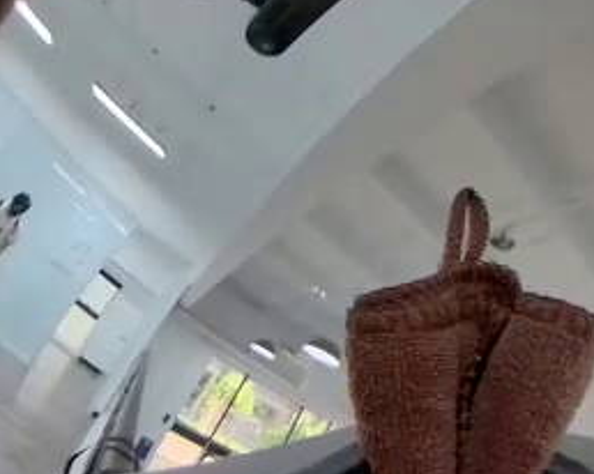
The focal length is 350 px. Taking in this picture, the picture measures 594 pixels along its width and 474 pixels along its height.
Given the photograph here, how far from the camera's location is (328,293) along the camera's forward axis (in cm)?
653.4

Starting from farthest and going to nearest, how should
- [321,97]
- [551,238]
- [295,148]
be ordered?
1. [295,148]
2. [321,97]
3. [551,238]

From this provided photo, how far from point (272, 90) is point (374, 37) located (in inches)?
56.74

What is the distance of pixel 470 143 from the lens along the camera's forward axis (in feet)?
8.712

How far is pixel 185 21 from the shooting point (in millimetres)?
3854

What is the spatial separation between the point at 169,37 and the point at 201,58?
567mm

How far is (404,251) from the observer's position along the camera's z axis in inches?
171.35

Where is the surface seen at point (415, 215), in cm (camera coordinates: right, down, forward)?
(128.3, -25.2, 372.0)

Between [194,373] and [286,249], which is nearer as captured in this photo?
[286,249]

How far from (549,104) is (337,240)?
3460mm

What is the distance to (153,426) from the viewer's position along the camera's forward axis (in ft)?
24.594

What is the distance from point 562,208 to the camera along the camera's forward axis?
7.634 feet

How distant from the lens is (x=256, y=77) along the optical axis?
12.507 feet

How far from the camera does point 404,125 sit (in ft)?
3.703

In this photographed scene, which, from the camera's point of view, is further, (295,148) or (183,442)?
(183,442)

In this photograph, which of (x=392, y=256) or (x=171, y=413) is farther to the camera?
(x=171, y=413)

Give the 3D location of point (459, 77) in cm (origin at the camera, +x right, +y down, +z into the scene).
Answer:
(42.5, -46.8, 86.9)

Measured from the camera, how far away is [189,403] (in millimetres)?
7852

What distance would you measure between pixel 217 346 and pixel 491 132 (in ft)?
24.225

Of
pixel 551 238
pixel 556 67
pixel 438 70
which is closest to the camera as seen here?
pixel 438 70

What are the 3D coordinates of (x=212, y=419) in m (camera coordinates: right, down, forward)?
(-2.134, 4.061, 7.876)

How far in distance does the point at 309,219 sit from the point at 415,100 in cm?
406.0

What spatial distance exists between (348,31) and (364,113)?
2.028m
